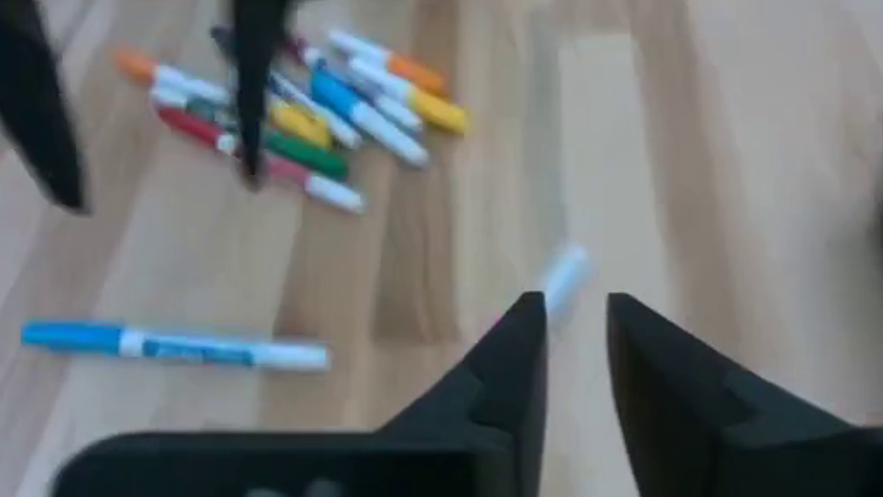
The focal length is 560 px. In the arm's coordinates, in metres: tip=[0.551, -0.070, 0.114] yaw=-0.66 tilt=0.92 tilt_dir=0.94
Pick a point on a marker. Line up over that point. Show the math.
Marker: at (97, 338)
Going straight down, the gripper lands at: (557, 435)
Offset right in the picture ≈ -0.190 m
Offset up in the picture ≈ 0.035 m
Picture right, in the arm's axes = (cos(yaw), sin(yaw)) = (cos(-0.66), sin(-0.66)) = (0.790, -0.613)
Picture up, in the arm's axes = (-sin(yaw), cos(yaw)) = (0.613, 0.790)
Move = offset right × picture right + offset up × picture up = -0.190 × (0.790, -0.613) + 0.035 × (0.613, 0.790) = (-0.129, 0.144) m
Target = tip + move = (0.551, -0.070) + (-0.129, 0.144) = (0.422, 0.074) m
Length of the move = √((-0.129)² + 0.144²) = 0.193 m
Lined up already (within 0.02 m)? 0.193 ≥ 0.02, so no
